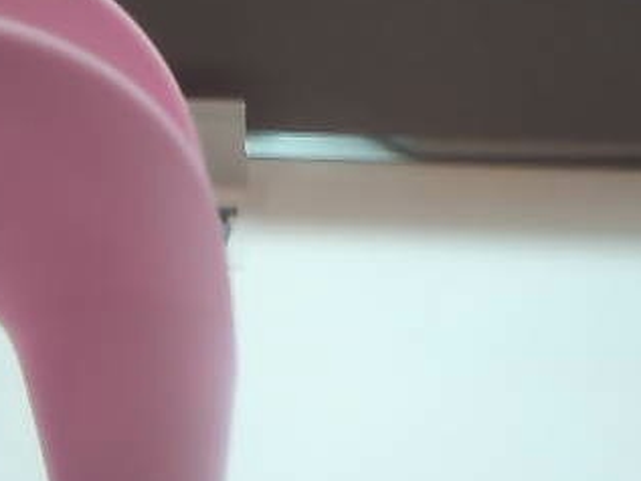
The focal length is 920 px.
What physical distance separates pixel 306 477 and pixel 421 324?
0.121 metres

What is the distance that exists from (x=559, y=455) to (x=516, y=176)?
27.5 centimetres

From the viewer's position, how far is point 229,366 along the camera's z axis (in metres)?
0.394

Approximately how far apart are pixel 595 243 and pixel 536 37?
0.135 metres

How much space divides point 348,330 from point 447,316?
5.0cm

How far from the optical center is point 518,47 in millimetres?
573

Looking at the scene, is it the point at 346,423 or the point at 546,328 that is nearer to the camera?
the point at 346,423

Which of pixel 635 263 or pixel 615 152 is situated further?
pixel 615 152

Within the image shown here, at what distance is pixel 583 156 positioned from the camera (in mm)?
611

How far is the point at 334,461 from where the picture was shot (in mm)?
352

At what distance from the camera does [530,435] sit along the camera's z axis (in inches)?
14.55

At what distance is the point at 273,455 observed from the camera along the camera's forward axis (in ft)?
1.160

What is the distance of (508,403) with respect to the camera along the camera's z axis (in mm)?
388

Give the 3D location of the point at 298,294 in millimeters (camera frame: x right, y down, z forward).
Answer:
(-11, 27, 464)

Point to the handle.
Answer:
(142, 439)

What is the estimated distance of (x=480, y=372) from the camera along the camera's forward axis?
40.7cm

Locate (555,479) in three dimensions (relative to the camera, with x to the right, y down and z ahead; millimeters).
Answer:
(85, 87, 347)
